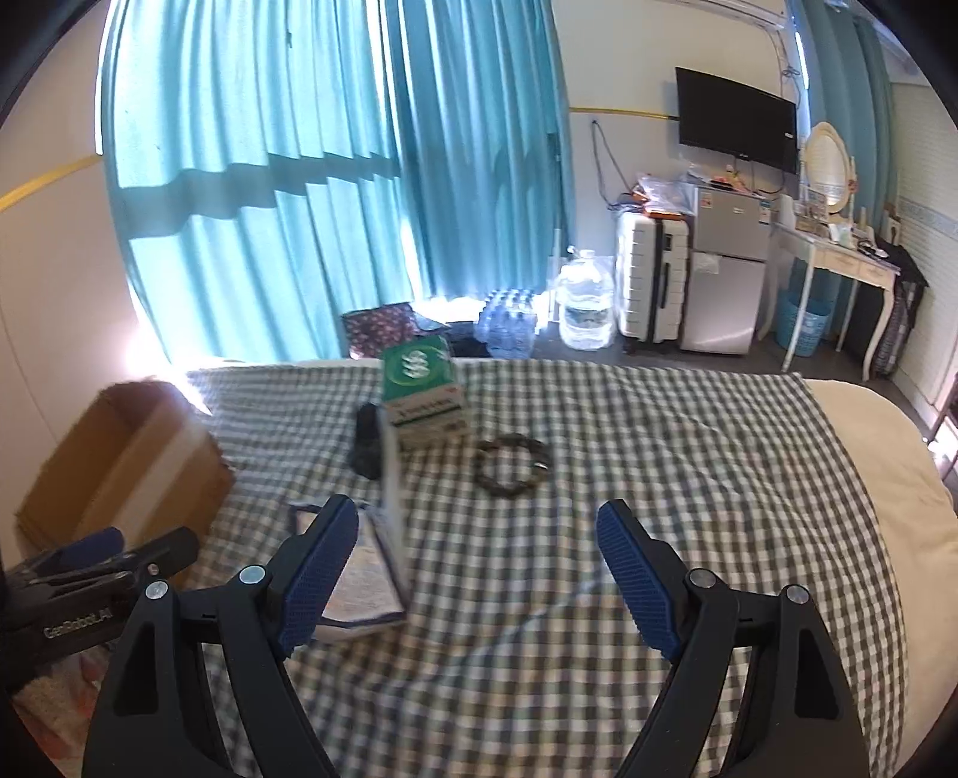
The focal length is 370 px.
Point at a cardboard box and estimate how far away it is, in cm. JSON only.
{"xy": [424, 403], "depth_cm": 34.6}
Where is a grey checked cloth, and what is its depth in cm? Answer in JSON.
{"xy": [517, 665], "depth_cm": 20.4}
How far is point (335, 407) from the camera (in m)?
0.449
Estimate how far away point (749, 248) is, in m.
1.174
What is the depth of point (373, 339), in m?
1.615
